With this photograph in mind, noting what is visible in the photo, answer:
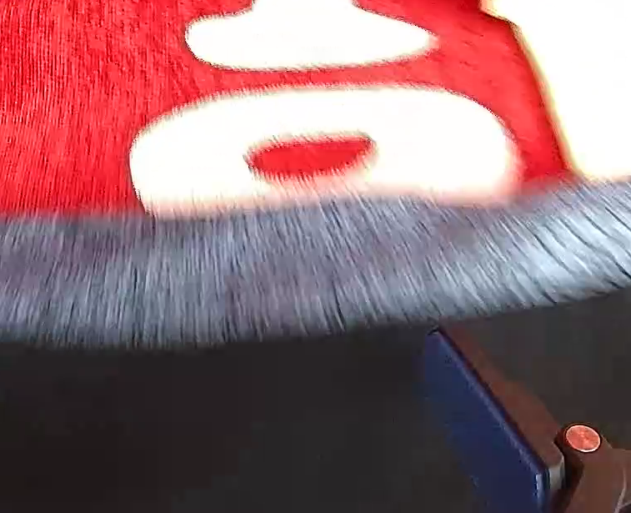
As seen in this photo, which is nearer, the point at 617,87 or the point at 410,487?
the point at 410,487

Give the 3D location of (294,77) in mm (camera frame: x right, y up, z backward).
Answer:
(-6, 66, -185)

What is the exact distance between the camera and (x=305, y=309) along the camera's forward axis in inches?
5.82

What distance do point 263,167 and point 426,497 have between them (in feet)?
0.382

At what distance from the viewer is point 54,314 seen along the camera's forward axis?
0.141 metres

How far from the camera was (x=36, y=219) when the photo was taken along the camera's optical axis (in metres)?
0.150

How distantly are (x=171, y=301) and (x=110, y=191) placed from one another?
0.049 metres

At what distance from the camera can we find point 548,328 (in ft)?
0.482

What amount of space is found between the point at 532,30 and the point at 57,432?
0.234 m

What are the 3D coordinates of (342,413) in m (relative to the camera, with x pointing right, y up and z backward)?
(0.008, -0.041, -0.133)

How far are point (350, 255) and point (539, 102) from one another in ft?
0.365

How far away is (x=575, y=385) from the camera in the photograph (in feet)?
0.454

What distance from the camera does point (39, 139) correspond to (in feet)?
0.550

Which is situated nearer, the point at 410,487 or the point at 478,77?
the point at 410,487

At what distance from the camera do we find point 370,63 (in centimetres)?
19.0

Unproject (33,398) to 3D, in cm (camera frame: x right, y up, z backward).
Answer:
(-7.6, -4.3, -12.6)

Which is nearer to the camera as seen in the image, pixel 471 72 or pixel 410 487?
pixel 410 487

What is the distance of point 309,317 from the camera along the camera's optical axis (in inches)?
5.78

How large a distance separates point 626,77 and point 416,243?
0.463 feet

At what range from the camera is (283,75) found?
0.185m

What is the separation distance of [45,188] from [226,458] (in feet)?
0.370
